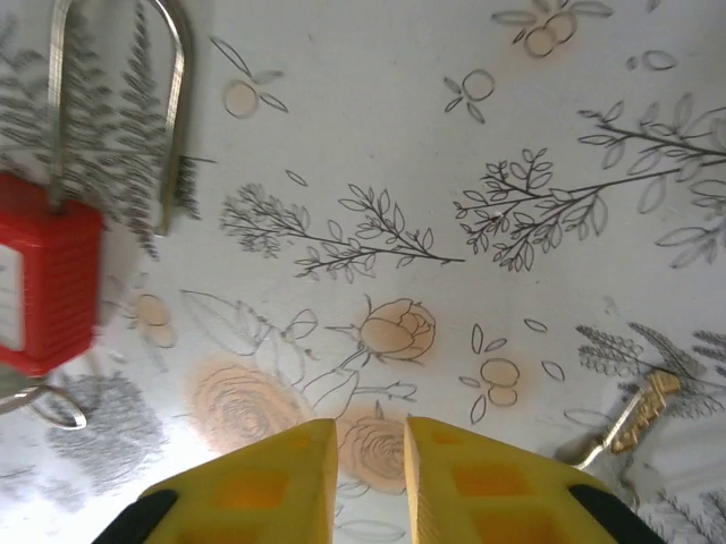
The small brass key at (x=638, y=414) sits 9.9 centimetres from the camera.
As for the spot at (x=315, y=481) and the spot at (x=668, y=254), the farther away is the spot at (x=668, y=254).
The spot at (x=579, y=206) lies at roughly 8.8 centimetres from the camera.
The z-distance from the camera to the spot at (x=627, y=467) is 10.4 centimetres.
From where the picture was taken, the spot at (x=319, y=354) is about 11.7 centimetres away.
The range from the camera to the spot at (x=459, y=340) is 10.5 centimetres.
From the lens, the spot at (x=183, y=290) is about 12.2 centimetres away.
